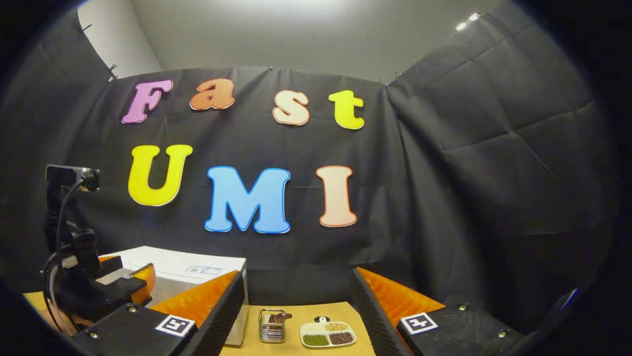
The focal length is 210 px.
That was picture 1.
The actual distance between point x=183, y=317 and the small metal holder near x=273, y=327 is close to 0.495 m.
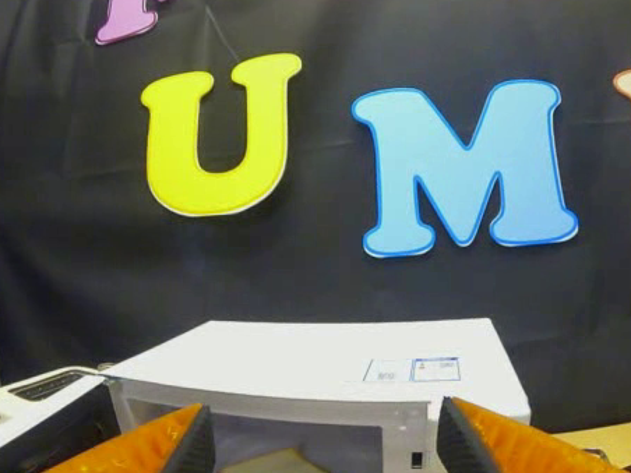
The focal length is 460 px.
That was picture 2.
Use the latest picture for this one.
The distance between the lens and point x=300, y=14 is 0.757 m.
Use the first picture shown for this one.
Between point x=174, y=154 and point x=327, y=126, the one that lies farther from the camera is point x=327, y=126.
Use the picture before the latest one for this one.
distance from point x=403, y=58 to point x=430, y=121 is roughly 1.801 m
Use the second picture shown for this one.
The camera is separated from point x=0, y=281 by 0.900 m.
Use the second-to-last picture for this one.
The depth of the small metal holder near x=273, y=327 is 0.407 m.
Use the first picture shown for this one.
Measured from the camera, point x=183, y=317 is 0.067 m away.
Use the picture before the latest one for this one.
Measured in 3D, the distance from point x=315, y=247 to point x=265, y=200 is 0.300 m.
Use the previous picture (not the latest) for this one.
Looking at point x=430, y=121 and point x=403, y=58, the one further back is point x=403, y=58.
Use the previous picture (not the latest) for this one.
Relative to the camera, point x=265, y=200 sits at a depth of 0.826 m.
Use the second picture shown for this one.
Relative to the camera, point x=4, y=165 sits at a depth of 0.923 m.
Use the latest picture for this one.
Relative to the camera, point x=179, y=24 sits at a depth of 0.821 m.
